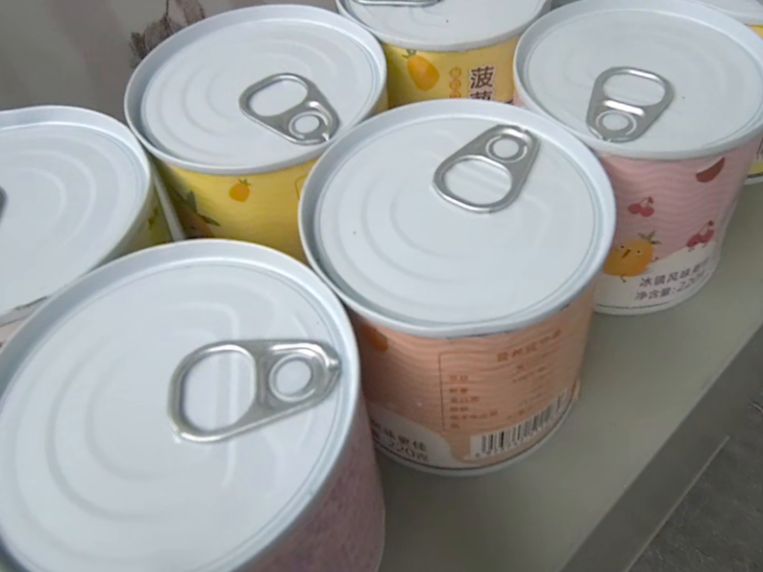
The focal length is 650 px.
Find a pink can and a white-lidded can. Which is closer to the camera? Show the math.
Pink can: at (657, 76), depth ≈ 18.7 cm
White-lidded can: at (458, 204), depth ≈ 15.8 cm
Compare the depths: 15.8 < 18.7
Closer to the camera: white-lidded can
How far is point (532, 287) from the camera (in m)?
0.142
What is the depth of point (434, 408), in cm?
15.4
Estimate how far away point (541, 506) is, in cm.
17.3
